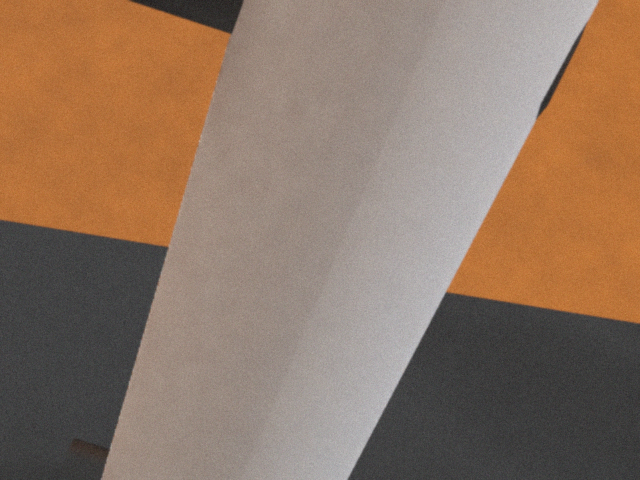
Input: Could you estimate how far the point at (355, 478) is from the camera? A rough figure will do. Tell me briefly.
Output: Roughly 92 cm.
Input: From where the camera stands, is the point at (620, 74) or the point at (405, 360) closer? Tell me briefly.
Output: The point at (405, 360) is closer.
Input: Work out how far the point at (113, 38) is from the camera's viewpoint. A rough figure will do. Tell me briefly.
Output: Roughly 208 cm.
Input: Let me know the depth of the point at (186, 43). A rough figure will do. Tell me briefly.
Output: 210 cm, roughly.
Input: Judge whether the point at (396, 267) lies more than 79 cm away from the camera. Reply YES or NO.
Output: NO.
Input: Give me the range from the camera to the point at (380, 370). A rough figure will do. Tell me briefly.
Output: Looks like 56 cm.
